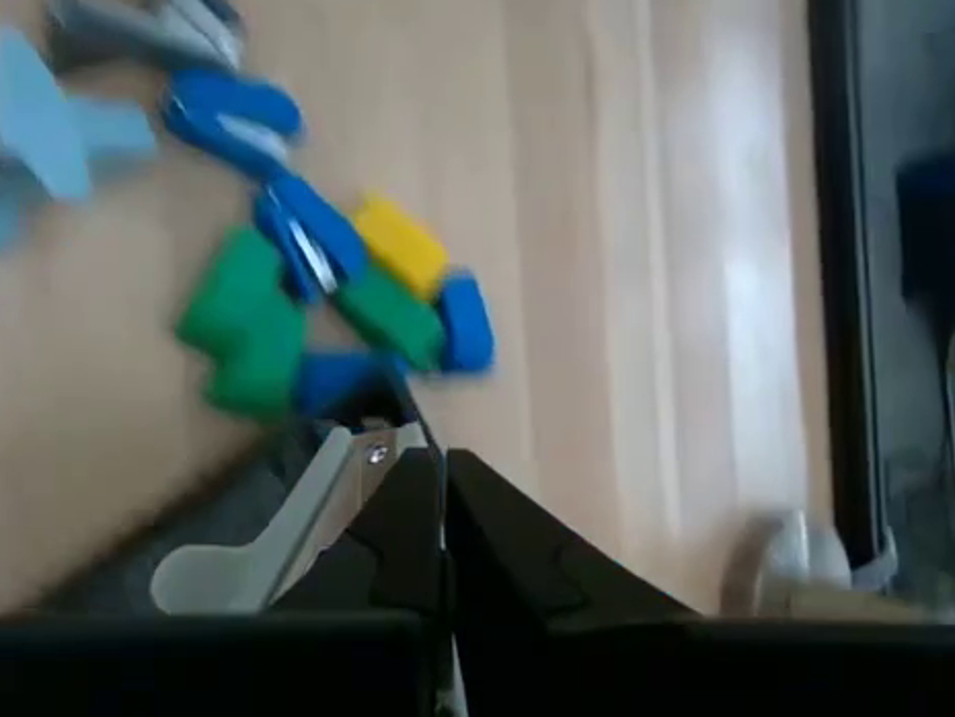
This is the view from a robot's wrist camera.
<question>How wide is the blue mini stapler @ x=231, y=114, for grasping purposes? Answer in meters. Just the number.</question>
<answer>0.025</answer>
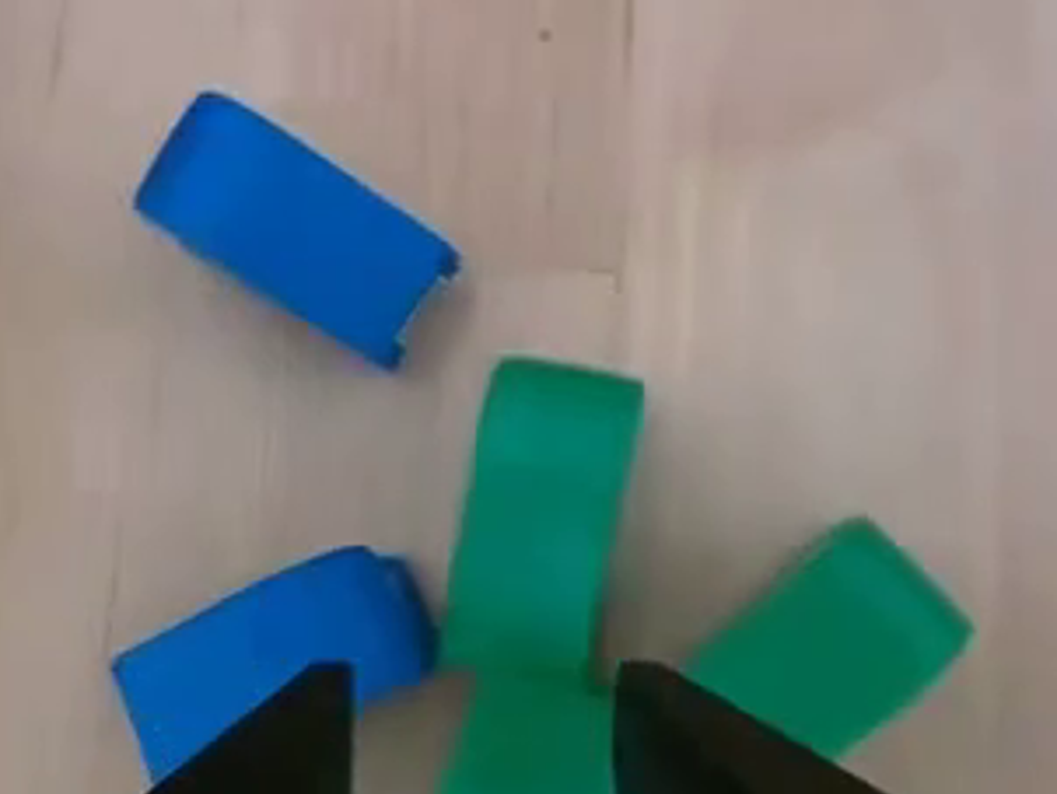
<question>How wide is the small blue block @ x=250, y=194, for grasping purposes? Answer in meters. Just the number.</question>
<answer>0.018</answer>
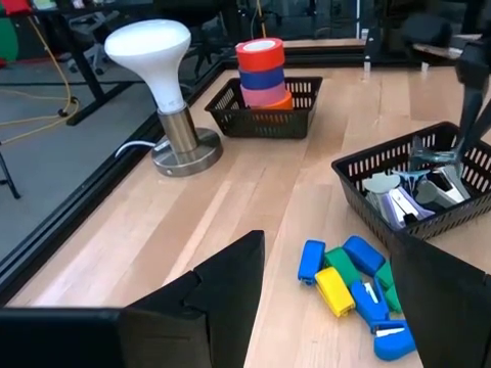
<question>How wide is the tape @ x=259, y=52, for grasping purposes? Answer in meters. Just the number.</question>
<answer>0.060</answer>
